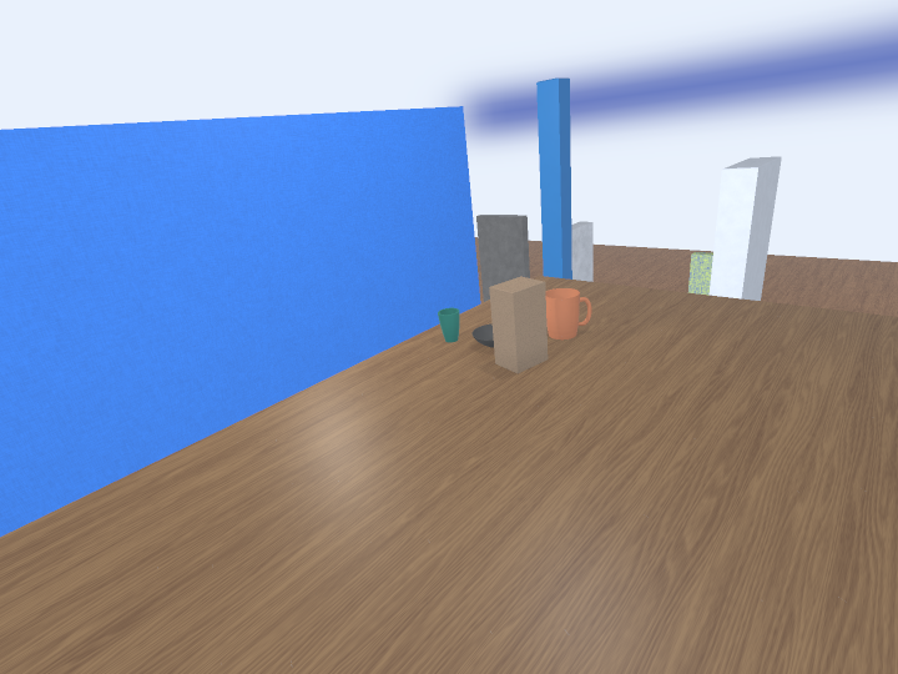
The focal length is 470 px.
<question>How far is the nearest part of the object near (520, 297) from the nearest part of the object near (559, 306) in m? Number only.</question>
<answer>0.086</answer>
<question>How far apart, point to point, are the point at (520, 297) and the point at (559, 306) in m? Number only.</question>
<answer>0.186</answer>
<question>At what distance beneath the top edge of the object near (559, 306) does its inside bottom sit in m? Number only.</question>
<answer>0.097</answer>
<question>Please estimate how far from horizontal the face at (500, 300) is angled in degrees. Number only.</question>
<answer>90</answer>
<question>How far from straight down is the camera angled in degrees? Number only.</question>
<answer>68</answer>
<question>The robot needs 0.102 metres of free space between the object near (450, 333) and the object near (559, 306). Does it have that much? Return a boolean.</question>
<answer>true</answer>
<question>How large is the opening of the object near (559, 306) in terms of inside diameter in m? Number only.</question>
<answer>0.078</answer>
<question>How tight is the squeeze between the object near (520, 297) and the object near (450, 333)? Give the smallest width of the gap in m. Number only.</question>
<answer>0.161</answer>
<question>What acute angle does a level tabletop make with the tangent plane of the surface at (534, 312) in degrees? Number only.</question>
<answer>90</answer>
